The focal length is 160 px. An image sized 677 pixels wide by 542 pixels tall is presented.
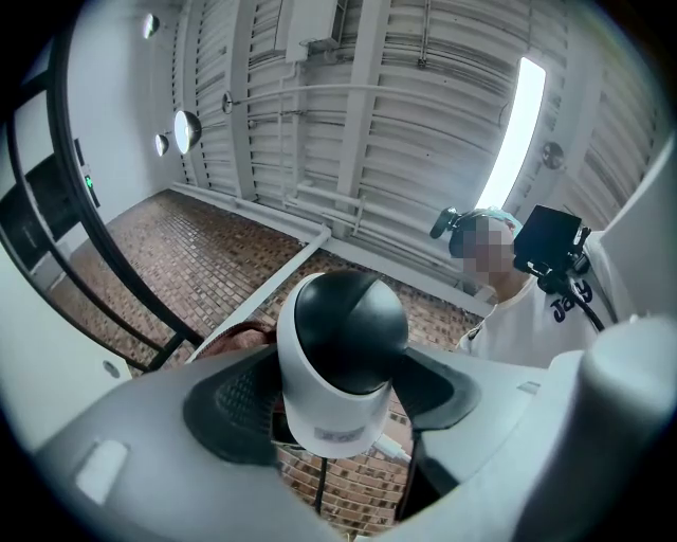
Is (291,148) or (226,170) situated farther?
(226,170)

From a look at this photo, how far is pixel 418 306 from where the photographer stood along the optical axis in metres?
1.38

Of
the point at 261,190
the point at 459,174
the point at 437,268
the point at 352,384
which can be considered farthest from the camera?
the point at 261,190

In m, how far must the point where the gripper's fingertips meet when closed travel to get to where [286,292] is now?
1.32

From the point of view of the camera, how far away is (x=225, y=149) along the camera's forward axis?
228.5cm

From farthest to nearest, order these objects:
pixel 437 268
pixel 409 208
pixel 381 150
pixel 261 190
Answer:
pixel 261 190, pixel 437 268, pixel 409 208, pixel 381 150

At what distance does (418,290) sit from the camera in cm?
152.7

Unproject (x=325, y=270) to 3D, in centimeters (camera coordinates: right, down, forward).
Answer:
(-12.2, 3.8, 158.2)

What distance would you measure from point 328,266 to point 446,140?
5.641 feet

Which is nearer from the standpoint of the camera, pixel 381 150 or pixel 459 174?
pixel 459 174

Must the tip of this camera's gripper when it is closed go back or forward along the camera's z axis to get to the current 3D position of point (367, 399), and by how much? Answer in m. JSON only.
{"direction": "back", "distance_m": 0.049}

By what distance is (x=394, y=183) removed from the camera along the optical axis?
63.50 inches

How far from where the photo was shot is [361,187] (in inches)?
70.68

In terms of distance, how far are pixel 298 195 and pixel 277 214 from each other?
384mm

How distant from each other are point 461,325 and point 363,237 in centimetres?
160.4

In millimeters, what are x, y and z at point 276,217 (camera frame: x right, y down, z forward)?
(-821, -664, 2034)

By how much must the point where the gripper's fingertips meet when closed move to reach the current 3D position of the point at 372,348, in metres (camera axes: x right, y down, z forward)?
(0.007, -0.020, -0.049)

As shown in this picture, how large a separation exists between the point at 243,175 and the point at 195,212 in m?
1.12

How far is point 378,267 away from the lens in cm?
170.6

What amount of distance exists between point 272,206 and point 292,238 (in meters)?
1.22

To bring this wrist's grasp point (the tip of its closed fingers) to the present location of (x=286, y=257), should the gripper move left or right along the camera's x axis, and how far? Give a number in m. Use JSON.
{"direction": "left", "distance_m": 0.548}

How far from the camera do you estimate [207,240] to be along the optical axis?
1698 mm

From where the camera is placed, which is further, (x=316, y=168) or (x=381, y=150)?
(x=316, y=168)

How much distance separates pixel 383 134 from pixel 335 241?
1306 millimetres

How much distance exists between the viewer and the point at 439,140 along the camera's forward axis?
112.8 cm

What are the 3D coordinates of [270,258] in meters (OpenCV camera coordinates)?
(-0.704, -0.082, 1.602)

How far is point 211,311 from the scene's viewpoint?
3.565ft
